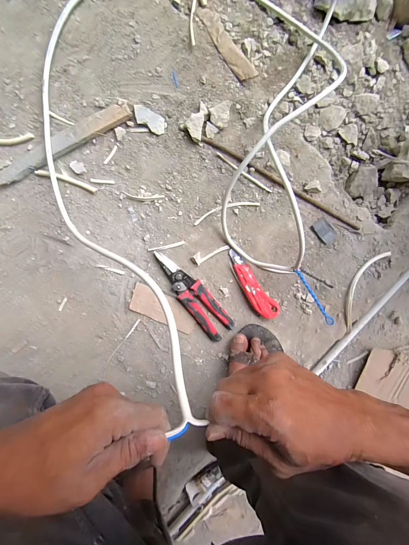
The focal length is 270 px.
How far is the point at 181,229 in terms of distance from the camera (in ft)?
1.691

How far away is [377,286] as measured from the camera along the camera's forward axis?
0.566 metres

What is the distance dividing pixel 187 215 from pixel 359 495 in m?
0.445

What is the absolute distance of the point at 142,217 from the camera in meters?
0.508

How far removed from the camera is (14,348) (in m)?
0.518

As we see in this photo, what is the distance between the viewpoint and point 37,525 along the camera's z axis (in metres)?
0.255

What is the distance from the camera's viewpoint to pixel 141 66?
471 millimetres

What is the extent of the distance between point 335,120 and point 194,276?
0.416m

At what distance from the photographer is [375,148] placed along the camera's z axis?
0.556 m

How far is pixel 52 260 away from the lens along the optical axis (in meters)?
0.505

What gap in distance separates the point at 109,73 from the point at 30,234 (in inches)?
12.80

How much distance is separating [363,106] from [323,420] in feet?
1.931

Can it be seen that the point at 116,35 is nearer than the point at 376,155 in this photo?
Yes

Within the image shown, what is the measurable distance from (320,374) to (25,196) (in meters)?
0.723

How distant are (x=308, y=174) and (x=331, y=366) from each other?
1.434ft

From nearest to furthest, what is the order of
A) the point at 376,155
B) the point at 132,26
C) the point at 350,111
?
the point at 132,26
the point at 350,111
the point at 376,155

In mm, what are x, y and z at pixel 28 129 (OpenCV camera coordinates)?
(-319, -259, 479)

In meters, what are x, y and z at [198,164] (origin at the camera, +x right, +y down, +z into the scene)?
(-0.011, -0.205, 0.502)

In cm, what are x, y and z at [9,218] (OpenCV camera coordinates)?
(-36.5, -10.0, 49.5)

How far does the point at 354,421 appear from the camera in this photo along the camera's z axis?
0.219m

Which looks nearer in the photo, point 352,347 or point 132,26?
point 132,26

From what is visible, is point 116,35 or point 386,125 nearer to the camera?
point 116,35

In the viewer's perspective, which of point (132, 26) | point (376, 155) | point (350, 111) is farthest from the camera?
point (376, 155)
